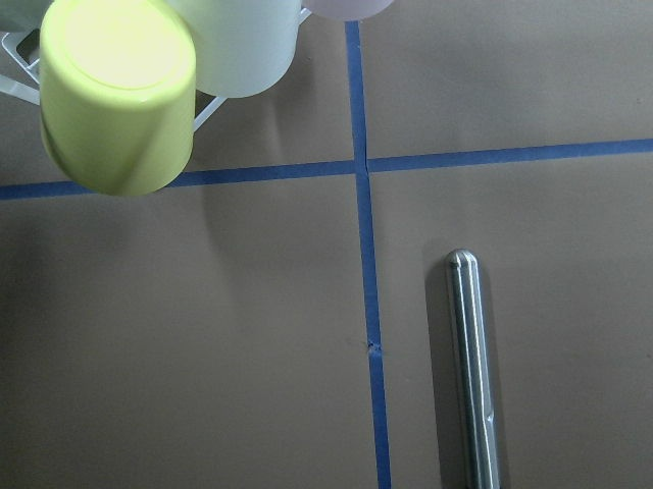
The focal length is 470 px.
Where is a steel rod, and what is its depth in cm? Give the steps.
Location: (471, 368)
Edges: (459, 371), (489, 368)
Apparent span = √((489 - 459)² + (371 - 368)²) = 30 px
Physical span ≈ 2.1 cm
Distance = focal length × physical span / apparent span = 470 × 2.1 / 30 = 32.9 cm
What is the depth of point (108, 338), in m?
0.339
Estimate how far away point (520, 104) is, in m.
0.339
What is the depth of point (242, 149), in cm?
33.5
